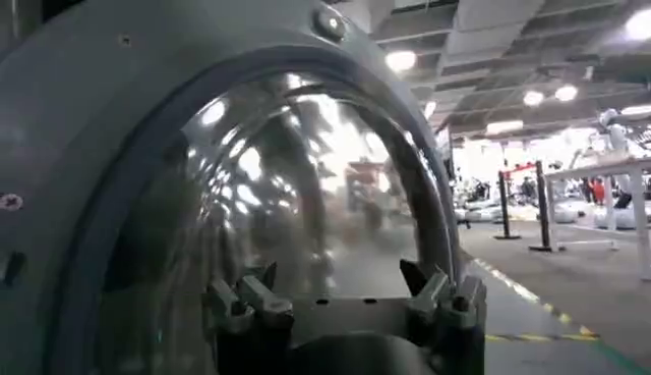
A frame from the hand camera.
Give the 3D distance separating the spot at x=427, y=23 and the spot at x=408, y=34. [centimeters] Approx. 38.2cm.
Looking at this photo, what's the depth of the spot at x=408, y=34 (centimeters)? Approx. 626.7cm.
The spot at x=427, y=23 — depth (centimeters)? Approx. 618.6cm.
